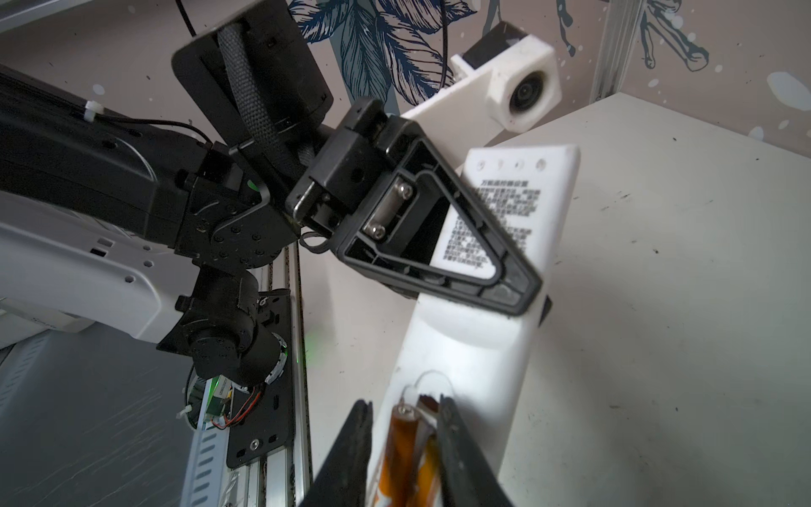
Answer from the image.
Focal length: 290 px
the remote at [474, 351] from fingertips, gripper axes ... 0.027 metres right; 0.010 metres up; 0.015 metres forward.
